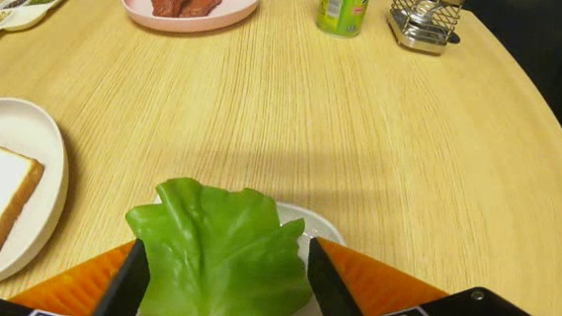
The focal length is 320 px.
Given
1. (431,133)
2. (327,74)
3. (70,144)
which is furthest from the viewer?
(327,74)

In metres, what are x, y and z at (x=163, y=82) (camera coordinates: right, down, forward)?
(-0.120, -0.088, 0.309)

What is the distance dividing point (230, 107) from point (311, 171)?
10.4 centimetres

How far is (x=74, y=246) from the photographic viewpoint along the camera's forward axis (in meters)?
0.191

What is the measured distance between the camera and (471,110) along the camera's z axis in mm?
336

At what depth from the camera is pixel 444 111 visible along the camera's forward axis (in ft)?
1.080

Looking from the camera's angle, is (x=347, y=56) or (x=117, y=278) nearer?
(x=117, y=278)

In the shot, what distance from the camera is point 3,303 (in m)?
0.063

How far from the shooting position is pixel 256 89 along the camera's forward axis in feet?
1.036

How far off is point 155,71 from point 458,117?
1.120ft

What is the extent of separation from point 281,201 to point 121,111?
0.179 metres

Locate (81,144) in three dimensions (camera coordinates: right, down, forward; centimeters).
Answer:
(-17.4, -0.9, 24.7)

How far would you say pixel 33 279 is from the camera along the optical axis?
0.544 feet

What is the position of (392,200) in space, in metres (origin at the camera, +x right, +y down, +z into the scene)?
(0.091, 0.042, 0.253)

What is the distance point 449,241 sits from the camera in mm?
233

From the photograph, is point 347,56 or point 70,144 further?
point 347,56

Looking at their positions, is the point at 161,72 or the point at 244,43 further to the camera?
the point at 244,43

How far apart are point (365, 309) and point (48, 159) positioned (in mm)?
255

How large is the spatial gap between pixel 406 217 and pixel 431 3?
31.9cm

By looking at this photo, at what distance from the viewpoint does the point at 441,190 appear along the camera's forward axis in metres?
0.264

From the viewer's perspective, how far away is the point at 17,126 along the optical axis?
23.0 centimetres

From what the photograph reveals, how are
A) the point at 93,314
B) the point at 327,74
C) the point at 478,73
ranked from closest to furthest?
the point at 93,314 → the point at 327,74 → the point at 478,73

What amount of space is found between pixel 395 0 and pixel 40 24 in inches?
21.98
